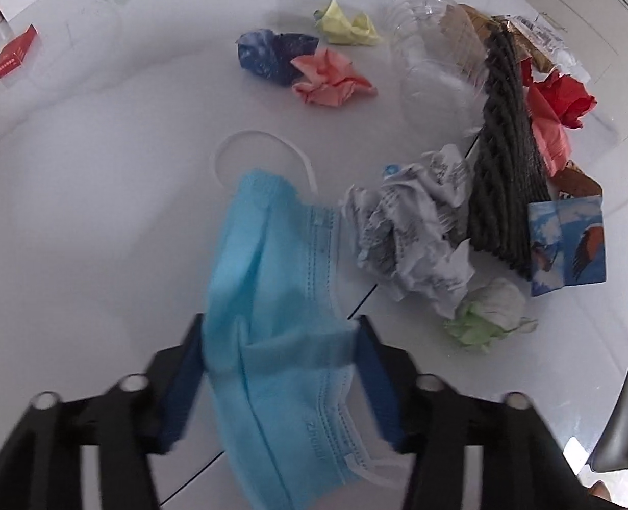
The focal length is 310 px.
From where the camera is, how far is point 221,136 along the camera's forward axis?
163 mm

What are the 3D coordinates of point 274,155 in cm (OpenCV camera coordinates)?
(-2.1, -5.4, 16.3)

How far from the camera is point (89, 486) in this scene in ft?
0.317

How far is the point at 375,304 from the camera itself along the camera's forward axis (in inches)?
5.69

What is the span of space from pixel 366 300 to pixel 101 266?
0.134m

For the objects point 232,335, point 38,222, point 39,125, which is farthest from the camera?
point 39,125

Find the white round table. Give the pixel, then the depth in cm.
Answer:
[56, 202], 14.1 cm

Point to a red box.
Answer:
[13,56]

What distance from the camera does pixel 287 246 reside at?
0.131 meters

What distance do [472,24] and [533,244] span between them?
183 millimetres

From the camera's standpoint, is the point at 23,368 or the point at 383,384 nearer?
the point at 383,384

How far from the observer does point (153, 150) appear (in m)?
0.157

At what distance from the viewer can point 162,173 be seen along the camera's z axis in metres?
0.153

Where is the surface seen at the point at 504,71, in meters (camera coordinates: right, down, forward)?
(0.094, -0.085, 0.110)

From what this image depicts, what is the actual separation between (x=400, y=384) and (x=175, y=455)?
10.8cm

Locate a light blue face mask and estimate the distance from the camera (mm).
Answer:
[276,304], 114 mm

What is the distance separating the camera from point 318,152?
0.545 feet

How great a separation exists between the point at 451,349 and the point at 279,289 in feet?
0.303

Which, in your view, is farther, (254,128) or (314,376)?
(254,128)

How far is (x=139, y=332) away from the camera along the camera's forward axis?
5.03 inches
